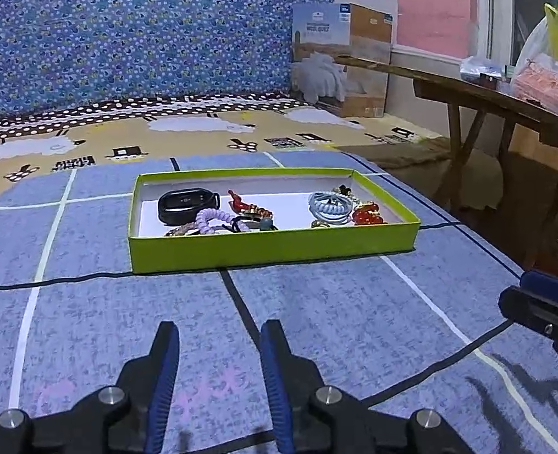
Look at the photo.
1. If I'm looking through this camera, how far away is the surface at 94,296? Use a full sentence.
In camera coordinates, the surface at 94,296 has a depth of 22.3 centimeters.
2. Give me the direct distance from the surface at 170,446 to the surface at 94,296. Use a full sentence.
In the real scene, the surface at 170,446 and the surface at 94,296 are separated by 13.6 centimeters, point to point.
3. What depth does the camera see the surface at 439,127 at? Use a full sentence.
Measured from the camera, the surface at 439,127 is 134.9 centimeters away.
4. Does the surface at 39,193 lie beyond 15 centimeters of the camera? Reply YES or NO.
YES
